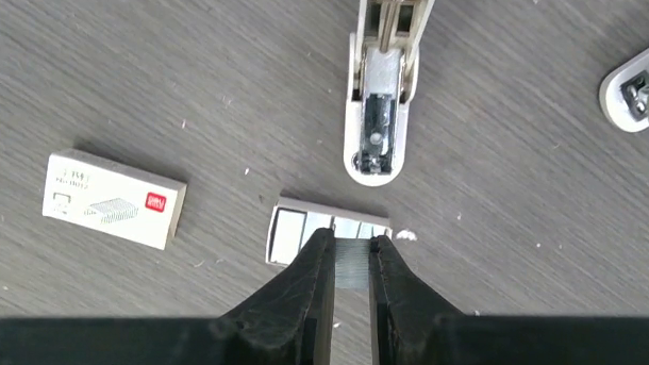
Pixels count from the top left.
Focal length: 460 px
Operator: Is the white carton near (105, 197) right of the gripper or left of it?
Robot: Left.
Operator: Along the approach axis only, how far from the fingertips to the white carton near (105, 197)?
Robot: About 4.3 centimetres.
